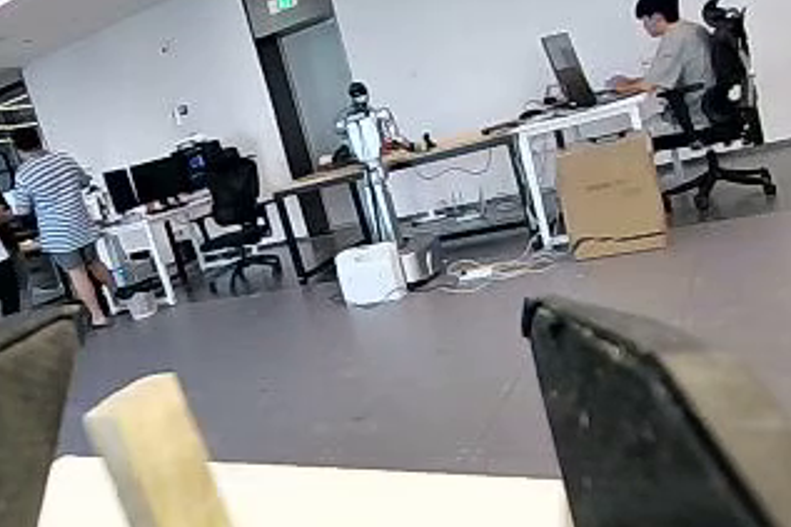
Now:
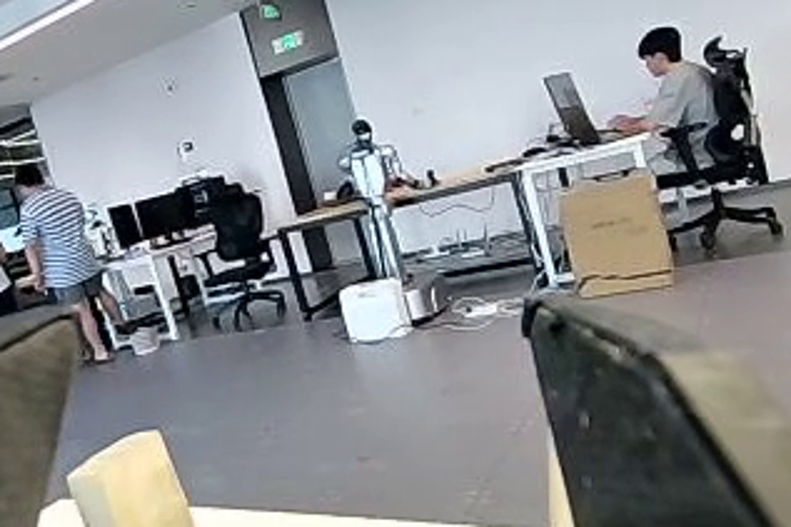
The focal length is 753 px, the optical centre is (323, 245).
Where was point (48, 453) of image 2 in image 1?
on the gripper
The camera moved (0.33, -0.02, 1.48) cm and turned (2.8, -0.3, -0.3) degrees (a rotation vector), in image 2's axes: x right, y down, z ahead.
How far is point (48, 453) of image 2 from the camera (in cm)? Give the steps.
In image 1: it moves with the camera, so can't triangulate
Estimated depth ≈ 8.8 cm
